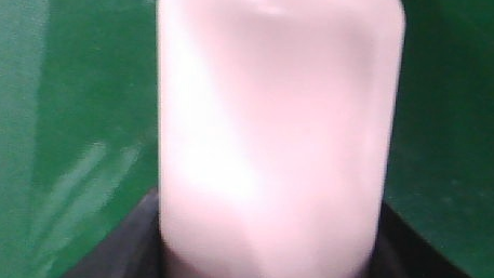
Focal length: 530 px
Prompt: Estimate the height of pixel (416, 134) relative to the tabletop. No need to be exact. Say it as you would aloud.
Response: zero centimetres

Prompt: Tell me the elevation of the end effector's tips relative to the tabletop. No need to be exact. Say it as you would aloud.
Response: five centimetres

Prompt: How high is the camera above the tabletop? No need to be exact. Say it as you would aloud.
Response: fifteen centimetres

